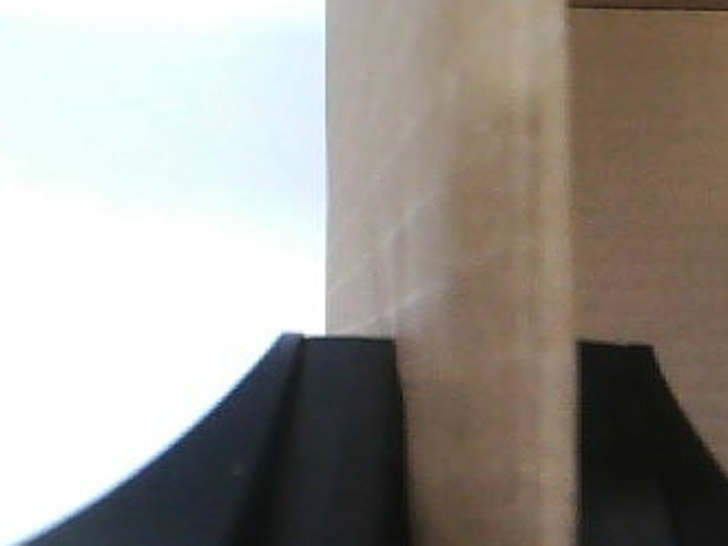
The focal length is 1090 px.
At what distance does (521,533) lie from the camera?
0.259 feet

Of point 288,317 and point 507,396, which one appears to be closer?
point 507,396

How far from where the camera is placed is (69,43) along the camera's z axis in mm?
677

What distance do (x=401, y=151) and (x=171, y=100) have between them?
559 millimetres

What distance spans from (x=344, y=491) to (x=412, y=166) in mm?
33

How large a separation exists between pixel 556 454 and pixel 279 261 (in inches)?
20.08

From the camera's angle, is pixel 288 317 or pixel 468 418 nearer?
pixel 468 418

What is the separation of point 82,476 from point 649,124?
30.7 centimetres

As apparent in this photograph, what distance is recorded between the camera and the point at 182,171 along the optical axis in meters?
0.619

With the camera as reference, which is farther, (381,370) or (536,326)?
(381,370)

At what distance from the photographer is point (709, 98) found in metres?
0.338

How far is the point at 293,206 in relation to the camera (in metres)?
0.606

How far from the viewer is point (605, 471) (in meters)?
0.089

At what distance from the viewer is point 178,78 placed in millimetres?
664

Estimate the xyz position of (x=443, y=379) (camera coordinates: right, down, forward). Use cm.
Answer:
(0.7, 0.9, 9.2)

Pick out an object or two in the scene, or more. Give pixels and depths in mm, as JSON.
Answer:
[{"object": "white table", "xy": [29, 135], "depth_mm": 626}]

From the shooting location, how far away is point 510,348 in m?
0.079

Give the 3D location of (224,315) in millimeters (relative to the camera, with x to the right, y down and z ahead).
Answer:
(-70, 21, 563)
